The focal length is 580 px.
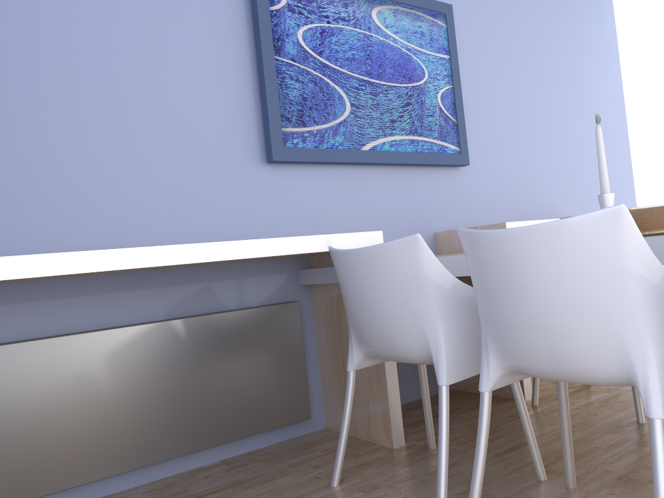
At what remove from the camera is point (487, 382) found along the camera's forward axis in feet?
4.83

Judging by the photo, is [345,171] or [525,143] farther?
[525,143]

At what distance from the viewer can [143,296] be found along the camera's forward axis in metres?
2.16

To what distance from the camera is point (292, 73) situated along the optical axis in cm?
254

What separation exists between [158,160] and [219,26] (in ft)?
2.17

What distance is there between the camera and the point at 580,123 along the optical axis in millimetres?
3988

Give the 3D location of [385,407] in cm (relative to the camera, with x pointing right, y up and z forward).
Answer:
(21, -61, 223)

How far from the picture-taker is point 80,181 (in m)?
2.06

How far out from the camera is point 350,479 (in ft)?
6.38

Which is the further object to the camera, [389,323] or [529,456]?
[529,456]

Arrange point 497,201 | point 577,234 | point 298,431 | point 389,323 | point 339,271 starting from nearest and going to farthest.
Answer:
point 577,234
point 389,323
point 339,271
point 298,431
point 497,201

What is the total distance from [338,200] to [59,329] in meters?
1.32

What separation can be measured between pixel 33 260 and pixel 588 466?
5.84 feet

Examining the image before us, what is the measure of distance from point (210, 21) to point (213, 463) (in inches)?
71.0

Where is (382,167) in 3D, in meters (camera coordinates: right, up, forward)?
(0.26, 0.41, 2.90)

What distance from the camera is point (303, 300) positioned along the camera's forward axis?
101 inches

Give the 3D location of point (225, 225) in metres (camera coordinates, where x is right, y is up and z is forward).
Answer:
(-0.44, 0.10, 2.38)

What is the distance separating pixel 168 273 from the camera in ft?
7.29

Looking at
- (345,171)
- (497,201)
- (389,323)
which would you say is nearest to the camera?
(389,323)

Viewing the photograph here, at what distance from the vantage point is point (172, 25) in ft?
7.59

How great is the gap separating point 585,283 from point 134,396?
61.2 inches

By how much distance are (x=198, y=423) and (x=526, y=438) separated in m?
1.17

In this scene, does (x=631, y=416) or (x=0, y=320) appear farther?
(x=631, y=416)
